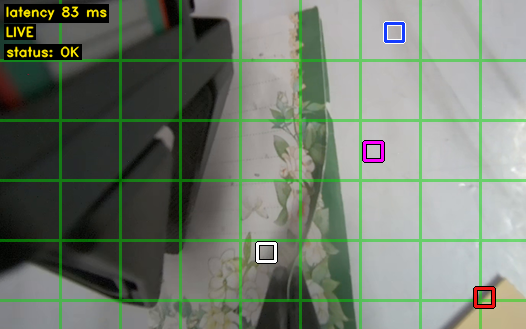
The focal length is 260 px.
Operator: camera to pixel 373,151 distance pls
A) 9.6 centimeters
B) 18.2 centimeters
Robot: A)
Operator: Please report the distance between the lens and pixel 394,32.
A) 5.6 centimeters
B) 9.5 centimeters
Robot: B)
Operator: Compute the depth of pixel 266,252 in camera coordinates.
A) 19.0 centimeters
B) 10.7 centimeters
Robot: B)
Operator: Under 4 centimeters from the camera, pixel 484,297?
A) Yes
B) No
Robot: B)
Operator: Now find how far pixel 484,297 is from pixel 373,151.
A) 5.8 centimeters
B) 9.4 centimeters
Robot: A)
